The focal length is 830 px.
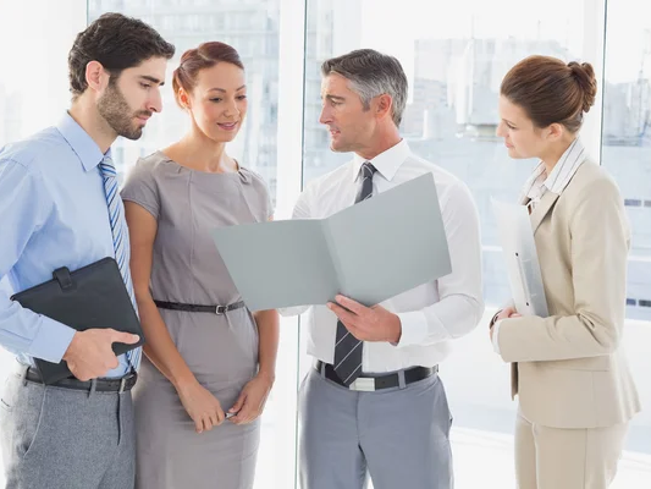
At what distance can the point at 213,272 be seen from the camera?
2.19m

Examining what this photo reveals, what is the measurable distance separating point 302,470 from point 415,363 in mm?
423

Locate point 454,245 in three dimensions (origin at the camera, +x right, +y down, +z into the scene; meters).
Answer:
(0.33, 0.00, 2.10)

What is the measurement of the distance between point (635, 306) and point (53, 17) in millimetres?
2669

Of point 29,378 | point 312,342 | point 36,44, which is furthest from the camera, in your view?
point 36,44

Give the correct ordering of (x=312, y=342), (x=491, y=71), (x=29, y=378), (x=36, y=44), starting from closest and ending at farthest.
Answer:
(x=29, y=378), (x=312, y=342), (x=491, y=71), (x=36, y=44)

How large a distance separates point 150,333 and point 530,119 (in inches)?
42.7

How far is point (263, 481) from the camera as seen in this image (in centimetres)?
351

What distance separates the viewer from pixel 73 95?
1994mm

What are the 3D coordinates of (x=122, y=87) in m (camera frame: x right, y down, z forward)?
(-0.48, -0.37, 1.94)

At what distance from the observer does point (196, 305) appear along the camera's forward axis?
7.18ft

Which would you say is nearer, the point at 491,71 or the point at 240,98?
the point at 240,98

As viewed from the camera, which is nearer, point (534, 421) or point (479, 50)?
point (534, 421)

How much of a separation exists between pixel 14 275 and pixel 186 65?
750mm

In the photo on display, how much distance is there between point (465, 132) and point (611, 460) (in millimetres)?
1398

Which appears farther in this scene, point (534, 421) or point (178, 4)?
point (178, 4)

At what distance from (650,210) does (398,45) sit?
1.07 metres

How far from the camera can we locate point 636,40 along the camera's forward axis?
2774 mm

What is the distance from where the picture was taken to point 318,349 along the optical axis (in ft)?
7.13

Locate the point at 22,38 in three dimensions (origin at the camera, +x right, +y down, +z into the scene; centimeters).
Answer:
(-144, -98, 393)

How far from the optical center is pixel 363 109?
2.18 metres

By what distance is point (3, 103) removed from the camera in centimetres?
404

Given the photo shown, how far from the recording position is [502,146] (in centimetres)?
300
